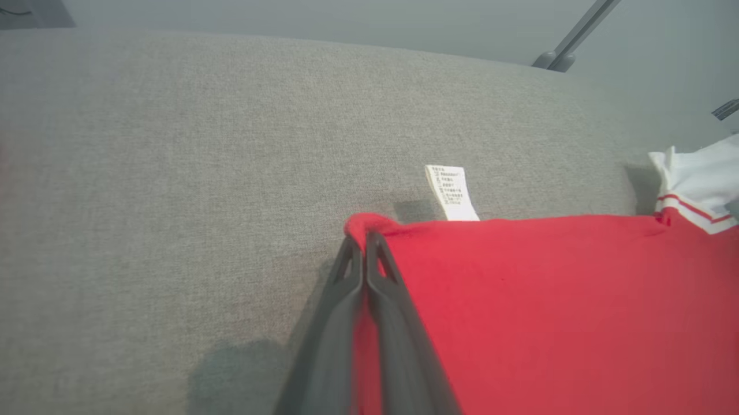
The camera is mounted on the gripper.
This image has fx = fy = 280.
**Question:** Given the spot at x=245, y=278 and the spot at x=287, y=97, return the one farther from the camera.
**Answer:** spot at x=287, y=97

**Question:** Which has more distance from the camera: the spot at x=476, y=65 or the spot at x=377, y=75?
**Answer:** spot at x=476, y=65

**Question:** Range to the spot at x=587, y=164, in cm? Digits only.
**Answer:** 26.4

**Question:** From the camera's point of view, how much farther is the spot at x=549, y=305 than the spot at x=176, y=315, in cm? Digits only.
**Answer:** 3.8

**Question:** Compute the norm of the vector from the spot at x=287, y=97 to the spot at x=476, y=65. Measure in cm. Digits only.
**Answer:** 21.7

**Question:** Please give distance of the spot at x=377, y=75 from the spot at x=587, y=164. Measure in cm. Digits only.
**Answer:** 21.4

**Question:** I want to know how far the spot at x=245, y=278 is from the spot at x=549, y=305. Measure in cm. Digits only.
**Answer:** 16.2

